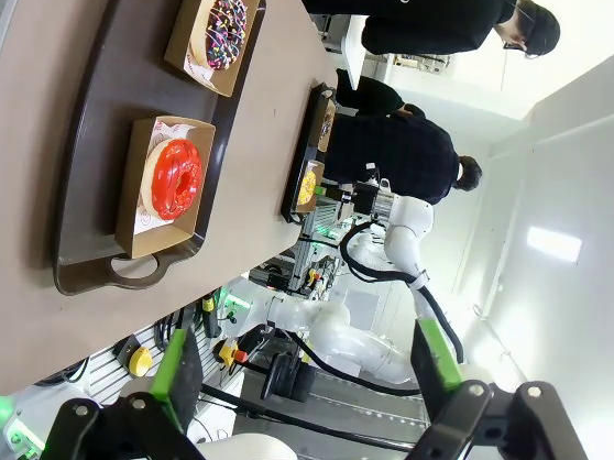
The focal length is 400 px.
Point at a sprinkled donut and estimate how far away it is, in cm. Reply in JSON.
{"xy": [221, 20], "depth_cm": 40.2}
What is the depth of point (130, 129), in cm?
36.4
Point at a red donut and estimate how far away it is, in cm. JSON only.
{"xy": [173, 166], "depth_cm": 39.9}
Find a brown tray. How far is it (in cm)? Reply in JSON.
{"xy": [129, 86], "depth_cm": 34.2}
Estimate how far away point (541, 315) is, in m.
2.850
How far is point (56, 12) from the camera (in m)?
0.231
